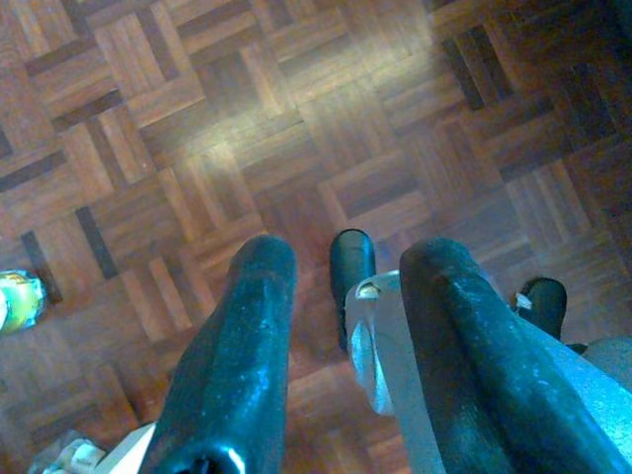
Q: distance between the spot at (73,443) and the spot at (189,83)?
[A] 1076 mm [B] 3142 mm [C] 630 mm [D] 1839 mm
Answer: [C]
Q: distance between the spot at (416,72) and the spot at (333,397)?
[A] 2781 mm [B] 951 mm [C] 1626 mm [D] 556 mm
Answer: [D]
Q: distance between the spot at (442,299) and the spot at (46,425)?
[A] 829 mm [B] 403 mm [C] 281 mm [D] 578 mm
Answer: [A]
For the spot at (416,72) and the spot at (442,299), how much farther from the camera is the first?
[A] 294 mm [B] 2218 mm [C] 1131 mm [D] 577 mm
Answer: [D]
